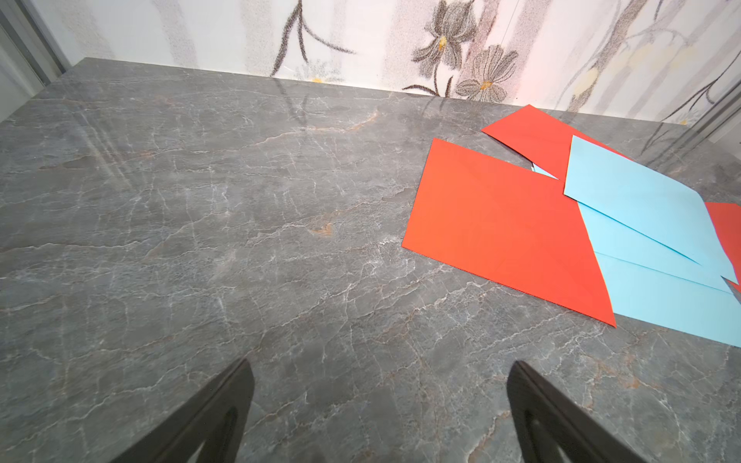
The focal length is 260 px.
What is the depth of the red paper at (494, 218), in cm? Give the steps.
Real size ≈ 18.7 cm
Endpoints: (418, 190), (594, 256)
Size in pixels = √((594 - 418)² + (256 - 190)²) = 188 px
Depth = focal length × real size / size in pixels = 260 × 18.7 / 188 = 25.9 cm
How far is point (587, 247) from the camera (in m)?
0.27
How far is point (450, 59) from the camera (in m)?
0.42
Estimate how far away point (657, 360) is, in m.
0.20
